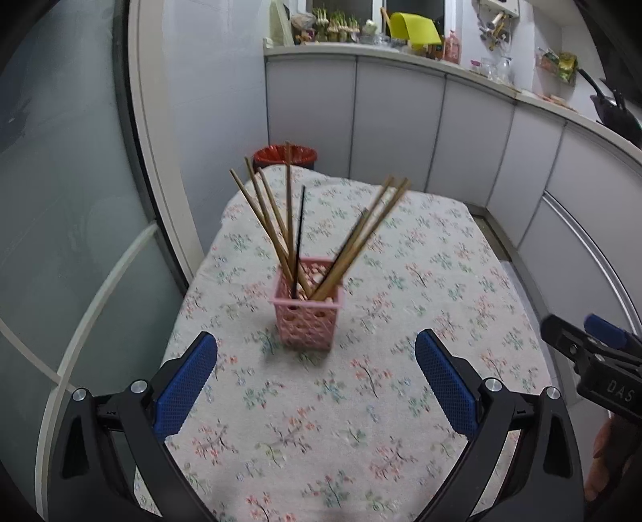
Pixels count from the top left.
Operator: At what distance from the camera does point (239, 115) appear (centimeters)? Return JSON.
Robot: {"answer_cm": 73.1}
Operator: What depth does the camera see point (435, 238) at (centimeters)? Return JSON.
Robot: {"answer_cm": 49.8}
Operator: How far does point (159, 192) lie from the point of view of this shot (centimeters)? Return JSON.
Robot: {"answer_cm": 28.9}
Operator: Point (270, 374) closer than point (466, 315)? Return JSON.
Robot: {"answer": true}
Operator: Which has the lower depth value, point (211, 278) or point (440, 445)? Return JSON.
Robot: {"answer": "point (440, 445)"}
